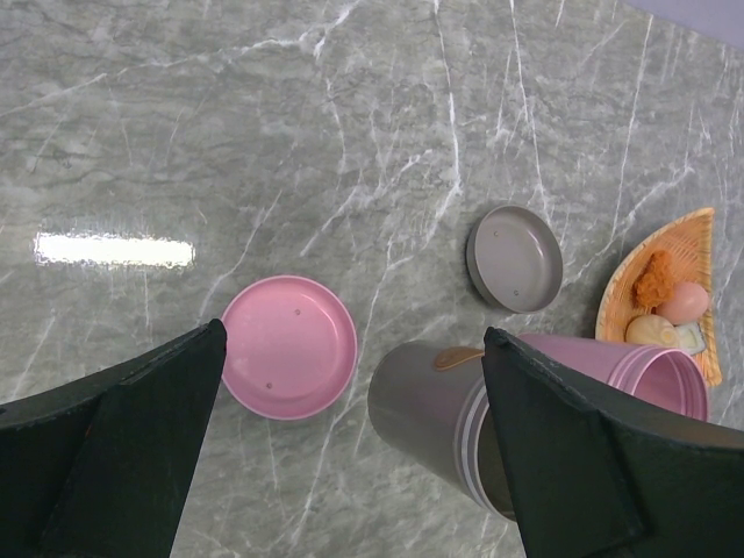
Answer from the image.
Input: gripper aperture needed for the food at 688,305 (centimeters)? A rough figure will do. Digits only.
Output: 5
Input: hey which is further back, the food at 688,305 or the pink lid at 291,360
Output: food
